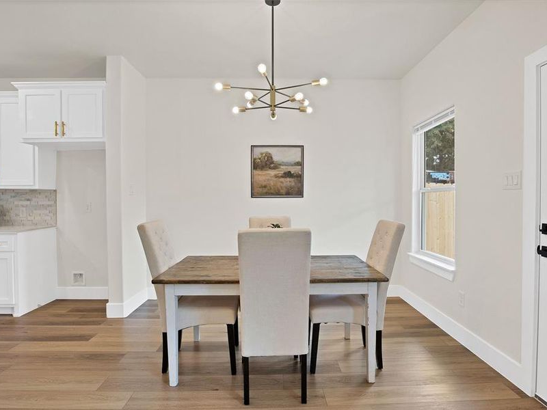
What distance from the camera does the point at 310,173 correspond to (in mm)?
4333

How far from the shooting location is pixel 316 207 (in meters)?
4.34

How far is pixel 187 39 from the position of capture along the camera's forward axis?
3270 mm

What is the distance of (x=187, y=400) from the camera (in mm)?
2119

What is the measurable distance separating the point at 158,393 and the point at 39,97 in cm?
337

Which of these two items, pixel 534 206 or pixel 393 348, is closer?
pixel 534 206

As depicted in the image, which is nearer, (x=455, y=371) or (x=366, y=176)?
(x=455, y=371)

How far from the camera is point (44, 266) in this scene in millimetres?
4117

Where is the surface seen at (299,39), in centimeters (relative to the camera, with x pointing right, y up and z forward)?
(24, 156, 324)

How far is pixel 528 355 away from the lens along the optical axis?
2.12 m

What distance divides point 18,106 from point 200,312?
10.9ft

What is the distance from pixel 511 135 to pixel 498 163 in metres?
0.23

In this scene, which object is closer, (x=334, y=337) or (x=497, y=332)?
(x=497, y=332)

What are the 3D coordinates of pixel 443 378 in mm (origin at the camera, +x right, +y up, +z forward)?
(1162, -1190, 2334)

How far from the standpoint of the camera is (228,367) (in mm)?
2533

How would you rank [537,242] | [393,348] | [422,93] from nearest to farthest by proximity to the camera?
[537,242] < [393,348] < [422,93]

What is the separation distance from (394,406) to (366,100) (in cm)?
344

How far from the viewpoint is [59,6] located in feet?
8.98

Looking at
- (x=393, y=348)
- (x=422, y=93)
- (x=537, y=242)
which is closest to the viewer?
(x=537, y=242)

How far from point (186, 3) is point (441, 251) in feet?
10.7

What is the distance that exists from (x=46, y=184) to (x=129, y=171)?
1136 mm

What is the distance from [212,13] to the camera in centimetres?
280

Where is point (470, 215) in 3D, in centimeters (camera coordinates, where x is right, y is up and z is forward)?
(163, -9, 282)
